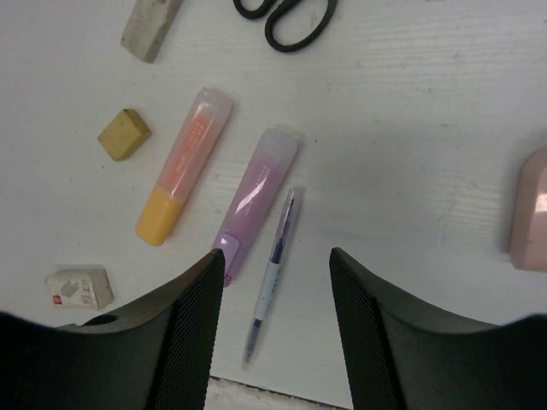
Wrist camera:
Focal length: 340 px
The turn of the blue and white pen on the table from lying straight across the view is 75 degrees.
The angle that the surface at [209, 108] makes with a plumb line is 64 degrees.
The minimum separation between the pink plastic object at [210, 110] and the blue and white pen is 56 mm.
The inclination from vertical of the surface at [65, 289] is 87 degrees.
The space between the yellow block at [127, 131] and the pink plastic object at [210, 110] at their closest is 21 mm.
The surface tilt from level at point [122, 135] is 1 degree.
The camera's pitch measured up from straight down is 23 degrees.
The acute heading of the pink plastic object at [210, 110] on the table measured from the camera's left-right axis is 61 degrees.
